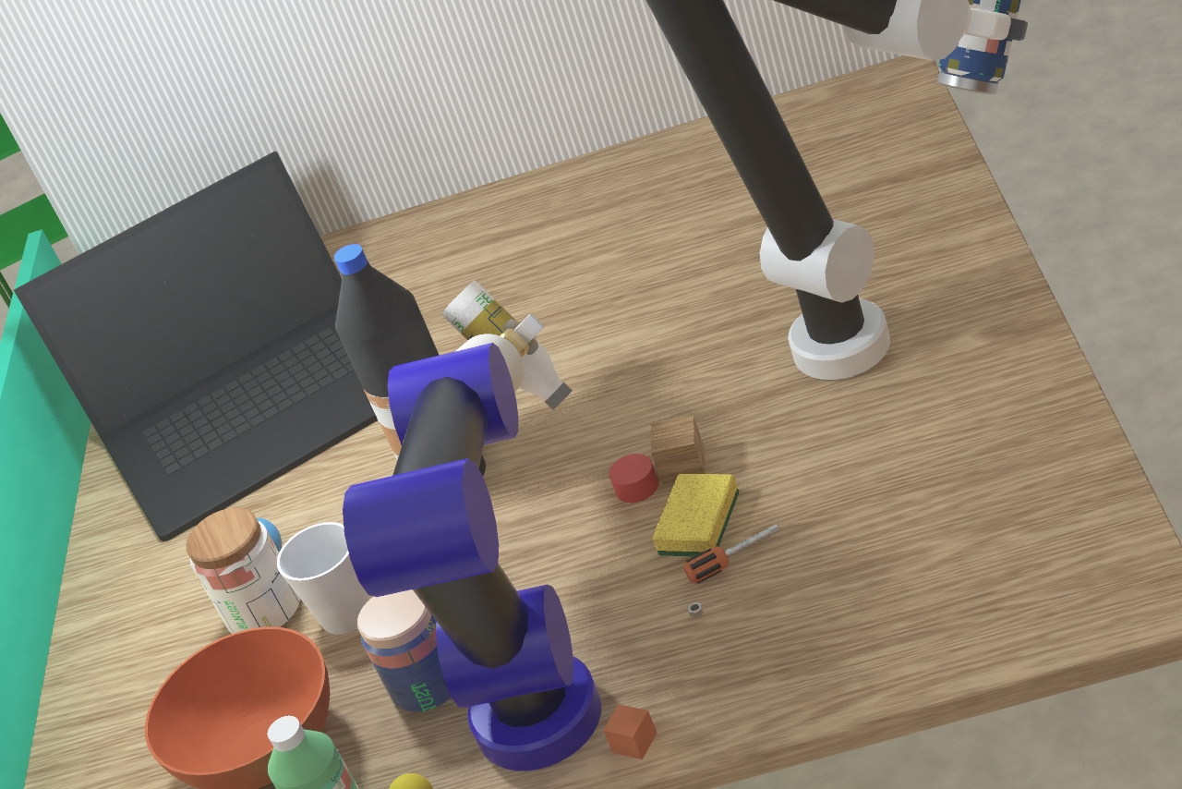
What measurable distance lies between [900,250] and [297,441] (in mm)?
734

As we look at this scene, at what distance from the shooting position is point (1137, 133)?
3.607 m

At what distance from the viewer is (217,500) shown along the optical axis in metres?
2.214

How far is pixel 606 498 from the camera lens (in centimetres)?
203.8

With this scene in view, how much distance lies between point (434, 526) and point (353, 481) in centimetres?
67.6

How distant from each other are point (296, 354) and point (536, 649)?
31.95 inches

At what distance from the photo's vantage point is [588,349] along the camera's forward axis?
7.384ft

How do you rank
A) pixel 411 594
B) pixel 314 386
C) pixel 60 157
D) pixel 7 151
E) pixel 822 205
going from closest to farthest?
pixel 411 594
pixel 822 205
pixel 314 386
pixel 60 157
pixel 7 151

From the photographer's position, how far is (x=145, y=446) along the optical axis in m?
2.340

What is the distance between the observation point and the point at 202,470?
7.438 feet

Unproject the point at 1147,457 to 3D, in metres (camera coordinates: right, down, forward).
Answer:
(0.851, 0.097, 2.954)

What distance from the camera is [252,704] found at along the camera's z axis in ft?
6.346

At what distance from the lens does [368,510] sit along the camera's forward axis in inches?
60.73

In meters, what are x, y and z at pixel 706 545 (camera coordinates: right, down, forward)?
(0.115, 0.150, 1.912)

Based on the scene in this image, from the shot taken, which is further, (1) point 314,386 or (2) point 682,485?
(1) point 314,386

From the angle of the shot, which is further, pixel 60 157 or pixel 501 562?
pixel 60 157

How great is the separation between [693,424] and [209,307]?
69.8cm

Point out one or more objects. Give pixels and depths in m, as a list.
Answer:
- cup (324, 576): 1.929 m
- bowl (235, 706): 1.933 m
